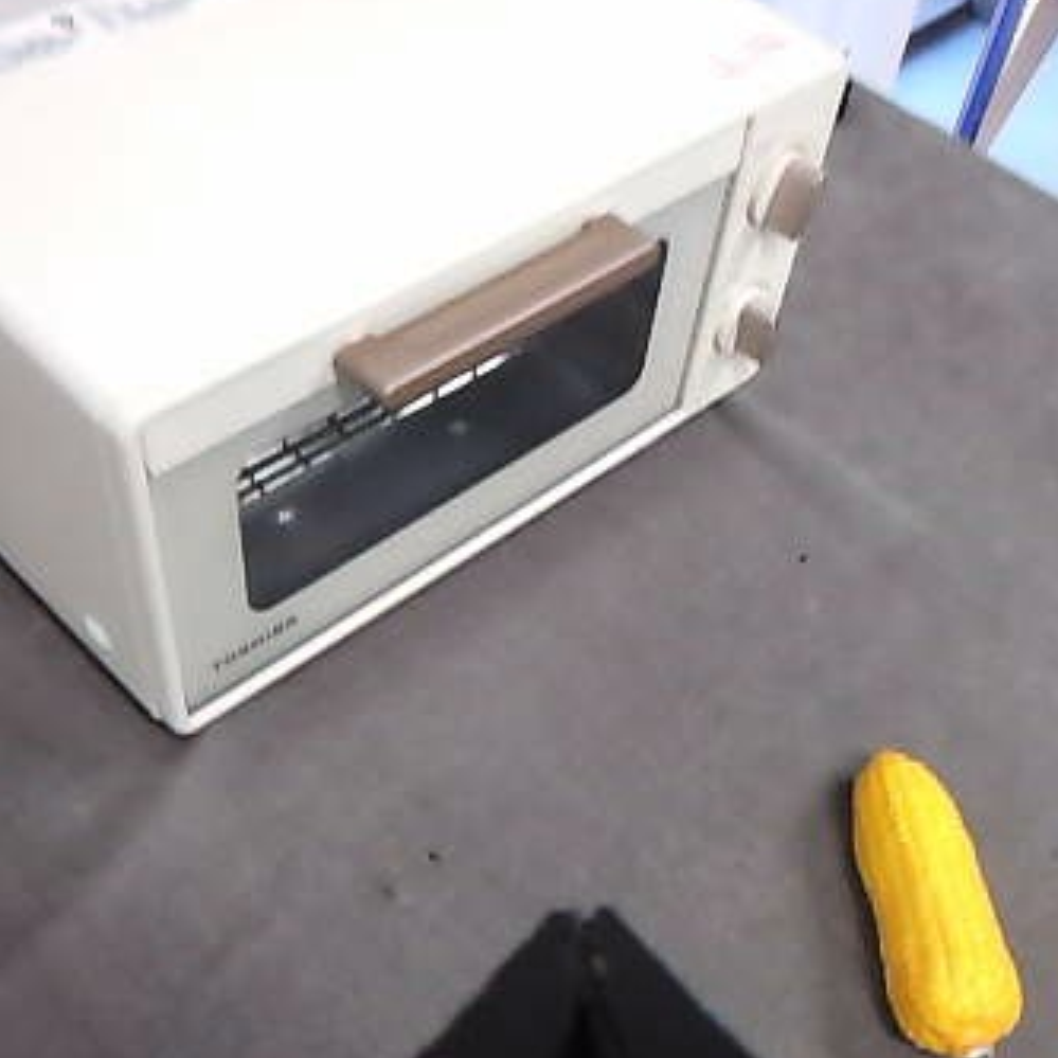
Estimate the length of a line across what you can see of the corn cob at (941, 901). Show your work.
Physical size ≈ 4.8 cm
Edge pixels: (870, 923), (989, 887)
Size in pixels = √((989 − 870)² + (923 − 887)²) = 124 px
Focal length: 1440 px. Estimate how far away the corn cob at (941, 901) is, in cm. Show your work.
Depth = focal length × physical size / size in pixels = 1440 × 4.8 / 124 = 55.7 cm
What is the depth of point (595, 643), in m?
0.66
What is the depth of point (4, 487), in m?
0.55
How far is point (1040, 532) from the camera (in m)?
0.73
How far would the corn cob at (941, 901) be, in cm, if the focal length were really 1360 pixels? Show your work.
Depth = focal length × physical size / size in pixels = 1360 × 4.8 / 124 = 52.6 cm
